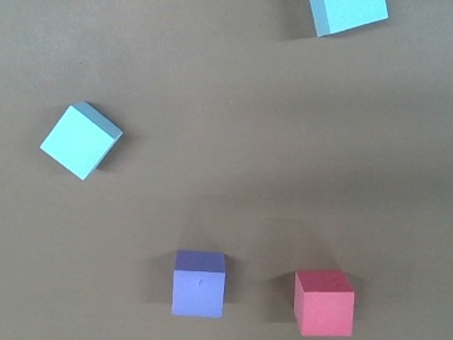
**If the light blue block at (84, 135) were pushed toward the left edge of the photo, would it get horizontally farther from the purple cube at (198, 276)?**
yes

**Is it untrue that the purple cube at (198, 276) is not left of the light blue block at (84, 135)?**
no

